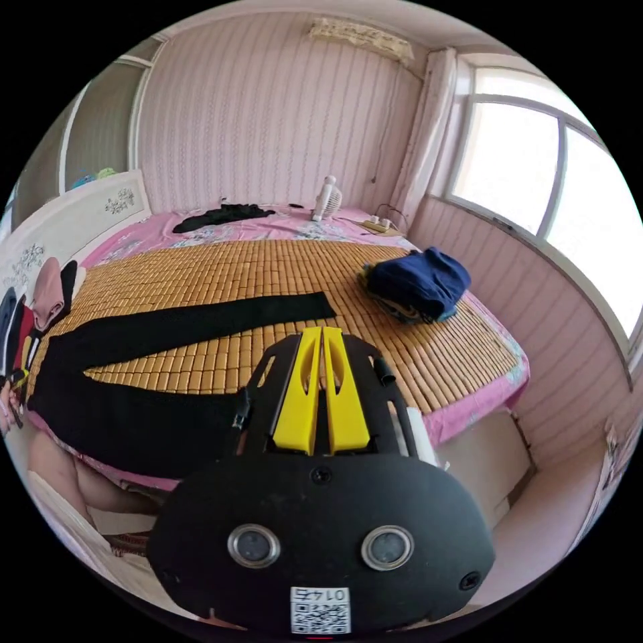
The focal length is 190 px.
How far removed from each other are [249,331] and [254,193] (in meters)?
2.208

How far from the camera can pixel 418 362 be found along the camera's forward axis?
50.8cm

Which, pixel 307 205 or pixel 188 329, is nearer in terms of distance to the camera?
pixel 188 329

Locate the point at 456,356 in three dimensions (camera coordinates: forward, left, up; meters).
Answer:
(0.542, -0.455, -0.096)

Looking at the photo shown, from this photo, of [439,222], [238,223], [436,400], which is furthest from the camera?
[439,222]

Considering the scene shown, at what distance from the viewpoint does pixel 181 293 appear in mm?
594

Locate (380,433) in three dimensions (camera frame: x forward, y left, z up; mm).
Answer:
(60, -21, -38)

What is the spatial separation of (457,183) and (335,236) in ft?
5.863

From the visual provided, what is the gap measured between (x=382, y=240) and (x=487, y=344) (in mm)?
1060

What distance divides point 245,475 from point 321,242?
117.1 cm

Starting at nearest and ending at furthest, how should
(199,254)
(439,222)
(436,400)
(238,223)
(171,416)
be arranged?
(171,416) < (436,400) < (199,254) < (238,223) < (439,222)

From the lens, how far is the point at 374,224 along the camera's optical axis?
4.888 ft

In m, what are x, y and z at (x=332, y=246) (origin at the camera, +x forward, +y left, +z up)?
(1.052, -0.055, 0.488)

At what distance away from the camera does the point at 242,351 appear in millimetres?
457

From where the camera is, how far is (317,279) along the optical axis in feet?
2.481

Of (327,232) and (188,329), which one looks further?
(327,232)

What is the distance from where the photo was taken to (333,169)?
1.789m

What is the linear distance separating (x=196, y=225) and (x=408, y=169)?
2306 millimetres

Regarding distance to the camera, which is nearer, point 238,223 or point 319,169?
point 238,223

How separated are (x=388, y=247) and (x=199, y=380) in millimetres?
1320

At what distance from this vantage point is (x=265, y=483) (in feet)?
0.136

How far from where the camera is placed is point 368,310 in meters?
0.650

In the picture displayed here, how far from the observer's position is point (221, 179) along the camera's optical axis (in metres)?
1.607
